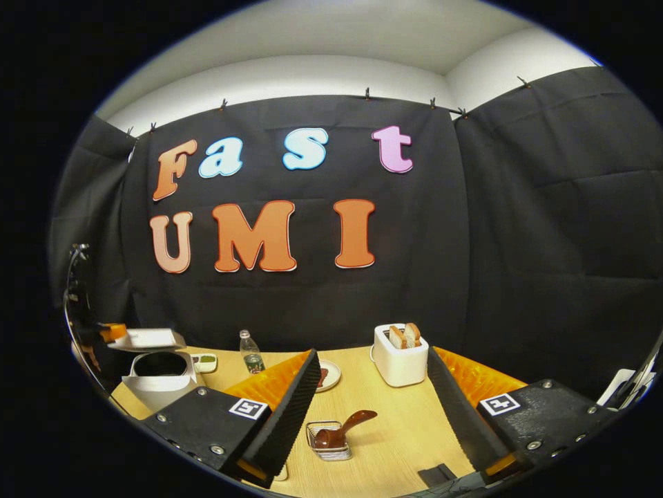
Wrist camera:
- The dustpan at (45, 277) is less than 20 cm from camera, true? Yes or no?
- can't see any dustpan
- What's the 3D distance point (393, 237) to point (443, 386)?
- 83.3 cm
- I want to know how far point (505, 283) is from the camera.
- 67.6 cm
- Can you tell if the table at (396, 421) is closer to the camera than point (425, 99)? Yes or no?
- yes
